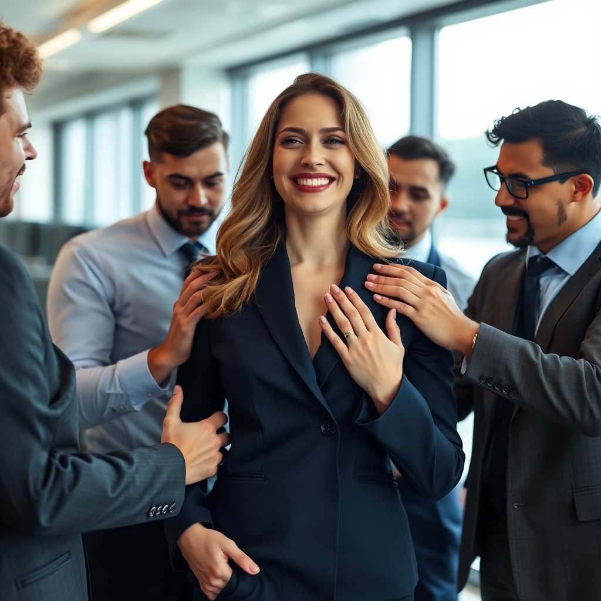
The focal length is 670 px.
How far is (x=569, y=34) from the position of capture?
4246 mm

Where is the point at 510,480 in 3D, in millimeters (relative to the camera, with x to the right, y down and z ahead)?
(585, 502, 1867)

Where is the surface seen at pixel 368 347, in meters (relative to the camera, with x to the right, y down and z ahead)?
(0.16, 0.11, 1.54)

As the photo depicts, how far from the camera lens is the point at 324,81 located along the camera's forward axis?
5.80 ft

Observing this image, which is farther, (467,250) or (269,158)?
(467,250)

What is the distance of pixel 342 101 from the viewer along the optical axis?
1741 mm

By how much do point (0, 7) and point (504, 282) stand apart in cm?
653

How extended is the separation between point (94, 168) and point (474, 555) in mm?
11376

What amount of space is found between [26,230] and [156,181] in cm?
684

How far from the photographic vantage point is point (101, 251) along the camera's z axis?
2373mm

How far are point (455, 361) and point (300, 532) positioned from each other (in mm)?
977

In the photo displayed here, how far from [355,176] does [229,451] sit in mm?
798

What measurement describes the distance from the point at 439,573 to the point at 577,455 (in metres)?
0.98

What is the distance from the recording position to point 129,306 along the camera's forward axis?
7.69 feet

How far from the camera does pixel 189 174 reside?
2.42 meters

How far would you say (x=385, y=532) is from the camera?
157cm

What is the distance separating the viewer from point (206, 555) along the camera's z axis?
1.51 meters

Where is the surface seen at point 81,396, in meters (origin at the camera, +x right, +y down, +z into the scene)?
(-0.70, 0.31, 2.16)

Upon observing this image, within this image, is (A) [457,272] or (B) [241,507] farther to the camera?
(A) [457,272]

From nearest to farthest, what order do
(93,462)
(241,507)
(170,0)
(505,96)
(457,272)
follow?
(93,462) → (241,507) → (457,272) → (505,96) → (170,0)

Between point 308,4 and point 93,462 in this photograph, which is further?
point 308,4

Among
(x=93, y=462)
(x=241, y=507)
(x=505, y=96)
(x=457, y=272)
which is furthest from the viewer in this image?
(x=505, y=96)

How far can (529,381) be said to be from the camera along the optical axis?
5.48ft
